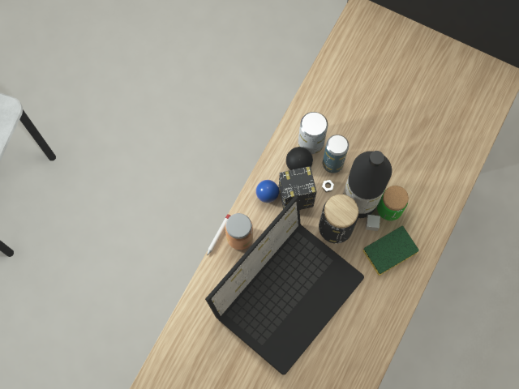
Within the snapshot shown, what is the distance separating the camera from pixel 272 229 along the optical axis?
1747 millimetres

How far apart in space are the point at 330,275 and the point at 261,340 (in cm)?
22.6

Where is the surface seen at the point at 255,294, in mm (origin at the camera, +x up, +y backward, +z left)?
(-237, -1870, 11)

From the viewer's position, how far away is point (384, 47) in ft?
6.828

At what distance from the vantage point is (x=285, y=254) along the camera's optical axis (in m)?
1.899

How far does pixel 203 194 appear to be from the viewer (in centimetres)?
286.6

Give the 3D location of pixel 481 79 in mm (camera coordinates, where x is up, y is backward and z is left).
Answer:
(297, -2052, -575)

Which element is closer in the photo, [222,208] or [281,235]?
[281,235]

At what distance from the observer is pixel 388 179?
67.69 inches

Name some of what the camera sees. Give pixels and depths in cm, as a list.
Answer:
- jar (392, 203): 185.1 cm
- ball (267, 191): 190.3 cm

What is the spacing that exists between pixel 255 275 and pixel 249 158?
3.568 ft

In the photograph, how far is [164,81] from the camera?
3.002 meters

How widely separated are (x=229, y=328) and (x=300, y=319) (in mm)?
166

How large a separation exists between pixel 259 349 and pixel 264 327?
5.4cm

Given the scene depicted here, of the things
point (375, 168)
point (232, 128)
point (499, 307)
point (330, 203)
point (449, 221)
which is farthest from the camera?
point (232, 128)

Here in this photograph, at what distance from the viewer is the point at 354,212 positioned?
178.9 centimetres

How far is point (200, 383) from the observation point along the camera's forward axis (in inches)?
71.69

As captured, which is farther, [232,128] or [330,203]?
[232,128]
